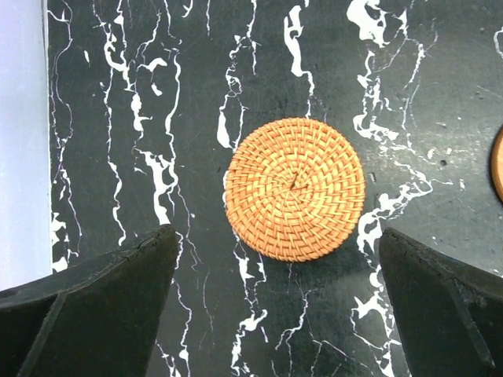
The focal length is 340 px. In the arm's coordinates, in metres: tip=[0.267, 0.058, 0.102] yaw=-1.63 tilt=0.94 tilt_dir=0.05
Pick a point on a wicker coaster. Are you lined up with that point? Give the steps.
Wicker coaster: at (296, 178)
Spot straight below the gripper: (297, 224)
Error right in the image ~ 0.000 m
Error up in the image ~ 0.031 m
Image right, in the arm's axes = (cos(yaw), sin(yaw)) = (cos(-1.63), sin(-1.63)) = (-0.059, -0.998)
Image up, in the arm's axes = (-sin(yaw), cos(yaw)) = (0.998, -0.059)
Move = error right * image right + error up * image up = 0.000 * (-0.059, -0.998) + 0.031 * (0.998, -0.059) = (0.031, -0.002) m
Target = tip + move = (0.267, 0.058) + (0.031, -0.002) = (0.298, 0.056) m
Length of the move = sqrt(0.031**2 + (-0.002)**2) = 0.031 m
Lined up (within 0.02 m)? 0.031 >= 0.02, so no
